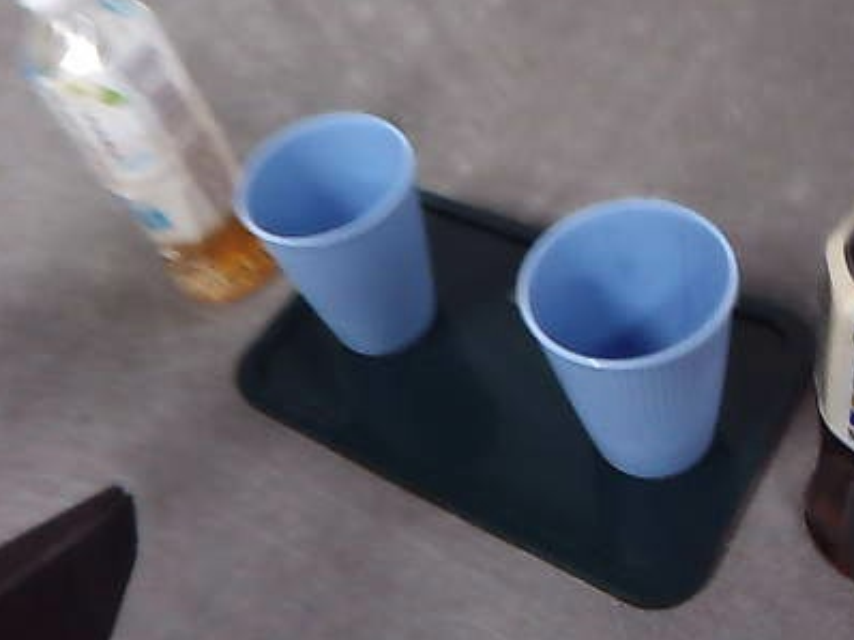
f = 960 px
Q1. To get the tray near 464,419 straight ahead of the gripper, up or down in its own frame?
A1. For pointing at the tray near 464,419, the required vertical shift in the gripper's frame is down.

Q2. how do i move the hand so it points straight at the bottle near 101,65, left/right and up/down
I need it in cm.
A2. 17.3 centimeters to the left and 0.5 centimeters up to line up with the bottle near 101,65.

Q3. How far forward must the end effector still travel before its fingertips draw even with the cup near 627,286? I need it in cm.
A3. The cup near 627,286: 28.7 centimeters.

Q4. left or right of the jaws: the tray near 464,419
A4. Pretty sure it's left.

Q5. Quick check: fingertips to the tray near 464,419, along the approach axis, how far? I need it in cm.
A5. 30.8 centimeters forward.

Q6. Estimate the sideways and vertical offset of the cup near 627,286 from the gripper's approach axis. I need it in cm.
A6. To line the gripper up with the cup near 627,286 in its own frame, it should move 6.0 centimeters to the right and 8.2 centimeters down.

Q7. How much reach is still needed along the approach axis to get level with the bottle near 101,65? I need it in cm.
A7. I'd say 33.6 centimeters.

